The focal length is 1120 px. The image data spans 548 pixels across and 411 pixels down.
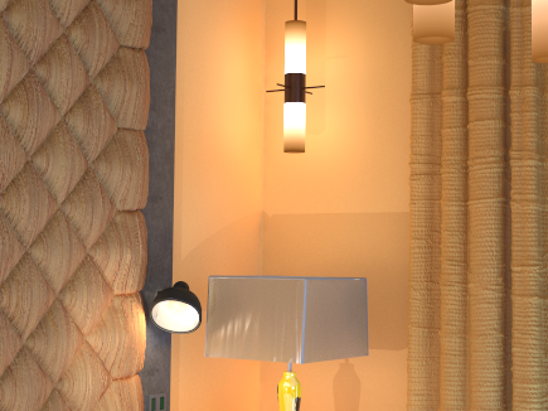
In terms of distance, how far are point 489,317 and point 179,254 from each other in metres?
1.19

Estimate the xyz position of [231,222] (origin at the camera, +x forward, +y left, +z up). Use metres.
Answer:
(4.63, 0.18, -0.07)

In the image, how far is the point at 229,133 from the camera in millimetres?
4635

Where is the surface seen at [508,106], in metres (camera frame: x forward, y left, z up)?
(4.13, -0.85, 0.36)

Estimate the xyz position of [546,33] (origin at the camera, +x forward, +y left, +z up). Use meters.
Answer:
(2.56, -0.62, 0.39)

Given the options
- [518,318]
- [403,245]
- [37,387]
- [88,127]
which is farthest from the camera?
[403,245]

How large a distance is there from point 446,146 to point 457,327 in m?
0.66

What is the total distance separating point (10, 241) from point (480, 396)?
5.77 ft

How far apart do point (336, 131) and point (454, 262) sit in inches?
33.2

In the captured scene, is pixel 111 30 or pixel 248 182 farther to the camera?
pixel 248 182

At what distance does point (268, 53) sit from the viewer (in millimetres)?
4857

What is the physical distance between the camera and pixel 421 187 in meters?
4.23

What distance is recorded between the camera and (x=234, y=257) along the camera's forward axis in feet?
15.2

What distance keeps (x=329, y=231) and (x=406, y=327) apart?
515 mm

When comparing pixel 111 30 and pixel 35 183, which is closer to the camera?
pixel 35 183

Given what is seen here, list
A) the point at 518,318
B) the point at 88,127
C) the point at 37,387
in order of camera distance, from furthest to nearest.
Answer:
the point at 518,318, the point at 88,127, the point at 37,387

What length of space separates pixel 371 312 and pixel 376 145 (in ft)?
2.21

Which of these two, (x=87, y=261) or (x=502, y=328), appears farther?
(x=502, y=328)

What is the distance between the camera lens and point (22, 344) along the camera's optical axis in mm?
3489

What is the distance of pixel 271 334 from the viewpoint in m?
3.96

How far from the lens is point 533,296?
396 centimetres

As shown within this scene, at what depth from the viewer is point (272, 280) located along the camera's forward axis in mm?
3981

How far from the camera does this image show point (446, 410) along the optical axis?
4102mm
